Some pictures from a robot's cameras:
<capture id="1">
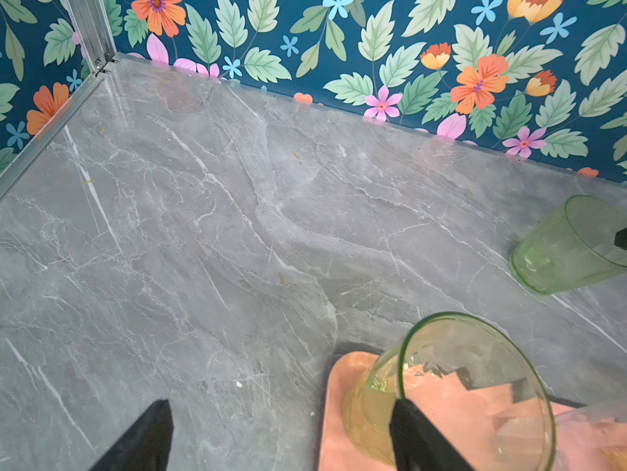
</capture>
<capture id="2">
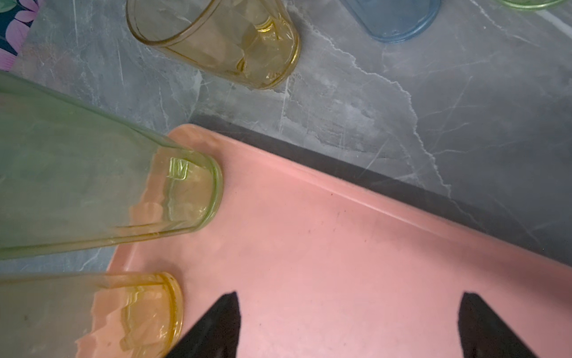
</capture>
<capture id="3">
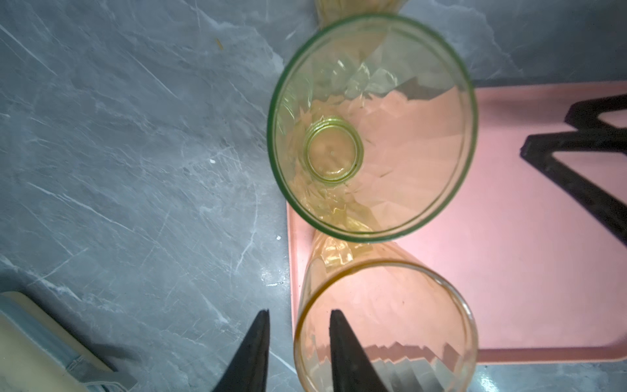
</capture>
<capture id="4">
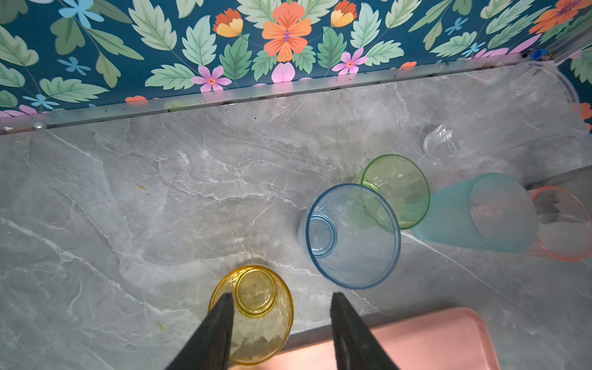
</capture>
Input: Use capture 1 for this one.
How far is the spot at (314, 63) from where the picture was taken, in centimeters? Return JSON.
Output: {"value_cm": 49.1}
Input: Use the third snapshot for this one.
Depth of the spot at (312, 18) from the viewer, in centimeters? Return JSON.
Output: {"value_cm": 21.2}
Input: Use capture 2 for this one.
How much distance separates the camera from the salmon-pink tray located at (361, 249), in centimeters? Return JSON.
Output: {"value_cm": 18.7}
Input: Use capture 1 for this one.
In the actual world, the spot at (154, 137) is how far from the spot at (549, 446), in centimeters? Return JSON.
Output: {"value_cm": 46.6}
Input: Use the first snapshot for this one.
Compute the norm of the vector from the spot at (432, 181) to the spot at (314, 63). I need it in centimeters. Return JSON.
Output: {"value_cm": 25.1}
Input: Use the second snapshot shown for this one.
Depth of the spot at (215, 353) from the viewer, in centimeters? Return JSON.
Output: {"value_cm": 9.1}
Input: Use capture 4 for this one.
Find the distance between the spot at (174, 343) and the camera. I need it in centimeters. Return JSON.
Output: {"value_cm": 27.1}
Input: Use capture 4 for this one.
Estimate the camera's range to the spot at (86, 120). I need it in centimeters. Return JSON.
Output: {"value_cm": 33.9}
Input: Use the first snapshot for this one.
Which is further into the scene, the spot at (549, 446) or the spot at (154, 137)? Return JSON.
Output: {"value": "spot at (154, 137)"}
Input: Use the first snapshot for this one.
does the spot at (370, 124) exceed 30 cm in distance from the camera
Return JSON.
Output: {"value": true}
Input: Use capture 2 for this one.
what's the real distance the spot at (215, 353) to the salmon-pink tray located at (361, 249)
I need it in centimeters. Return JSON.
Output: {"value_cm": 11.7}
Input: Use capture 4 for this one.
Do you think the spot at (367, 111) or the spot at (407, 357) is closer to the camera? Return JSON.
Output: {"value": "spot at (407, 357)"}
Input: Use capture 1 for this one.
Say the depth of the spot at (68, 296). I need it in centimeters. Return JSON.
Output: {"value_cm": 27.5}
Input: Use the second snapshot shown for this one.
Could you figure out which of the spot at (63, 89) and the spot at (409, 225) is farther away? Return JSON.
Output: {"value": "spot at (63, 89)"}
